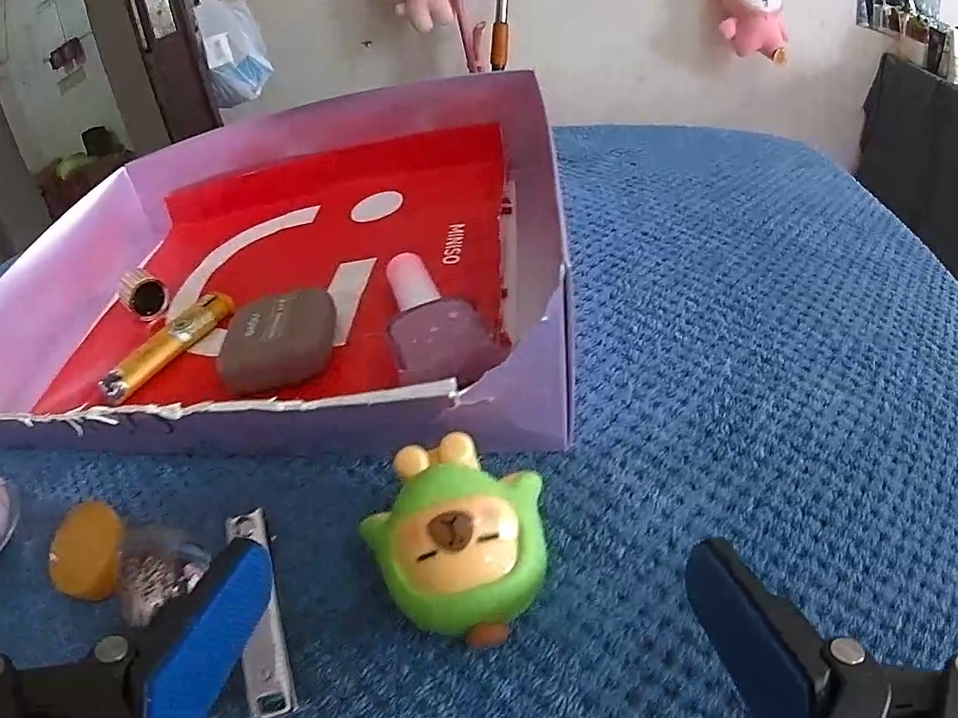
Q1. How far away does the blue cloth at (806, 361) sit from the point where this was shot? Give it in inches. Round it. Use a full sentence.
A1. Looking through the camera, the blue cloth at (806, 361) is about 7 inches away.

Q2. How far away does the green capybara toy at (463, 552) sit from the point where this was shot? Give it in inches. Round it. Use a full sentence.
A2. Looking through the camera, the green capybara toy at (463, 552) is about 4 inches away.

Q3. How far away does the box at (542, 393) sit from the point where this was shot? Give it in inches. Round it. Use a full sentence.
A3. Looking through the camera, the box at (542, 393) is about 5 inches away.

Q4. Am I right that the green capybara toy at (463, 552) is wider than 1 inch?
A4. yep

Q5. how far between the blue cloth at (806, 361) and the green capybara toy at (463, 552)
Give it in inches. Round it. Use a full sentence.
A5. The segment joining the blue cloth at (806, 361) and the green capybara toy at (463, 552) has a length of 6 inches.

